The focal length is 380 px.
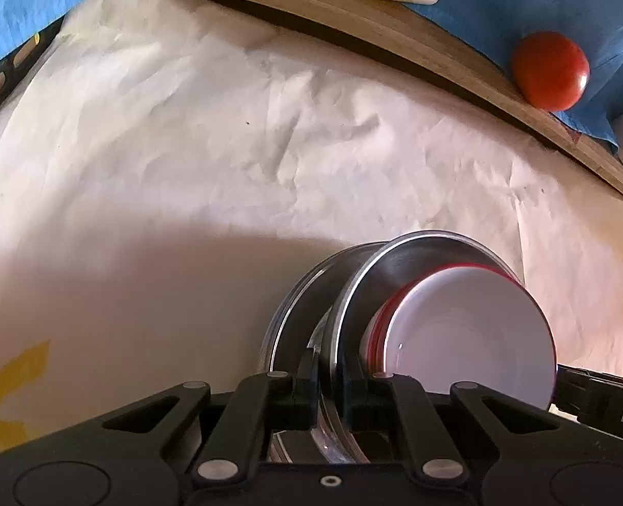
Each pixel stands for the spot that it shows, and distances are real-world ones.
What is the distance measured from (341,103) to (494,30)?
0.158 m

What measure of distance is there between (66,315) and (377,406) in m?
0.155

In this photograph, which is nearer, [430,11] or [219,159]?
[219,159]

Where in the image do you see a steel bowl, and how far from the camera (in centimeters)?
(394,268), 15.8 centimeters

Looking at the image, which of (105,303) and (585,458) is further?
(105,303)

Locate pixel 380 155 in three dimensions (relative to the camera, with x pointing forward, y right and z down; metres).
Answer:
(0.275, 0.050, -0.073)

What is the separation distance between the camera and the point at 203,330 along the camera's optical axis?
18.8 cm

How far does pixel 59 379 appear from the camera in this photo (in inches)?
5.88

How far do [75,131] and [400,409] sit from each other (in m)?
0.230

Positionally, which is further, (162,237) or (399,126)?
(399,126)

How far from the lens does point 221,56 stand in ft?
0.849

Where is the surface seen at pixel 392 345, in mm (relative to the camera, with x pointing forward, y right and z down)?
(137, 30, 34)

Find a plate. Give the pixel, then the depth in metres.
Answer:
(296, 314), 0.165 metres

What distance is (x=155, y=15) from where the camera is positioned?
0.229 m

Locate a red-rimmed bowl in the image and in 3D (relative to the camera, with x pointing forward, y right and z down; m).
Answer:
(470, 335), at (0.155, 0.069, 0.036)

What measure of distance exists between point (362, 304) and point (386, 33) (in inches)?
7.80

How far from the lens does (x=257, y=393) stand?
0.300 feet

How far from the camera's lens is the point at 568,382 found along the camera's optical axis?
5.57 inches

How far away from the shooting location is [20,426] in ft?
0.430

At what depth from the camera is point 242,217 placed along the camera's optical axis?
0.718ft
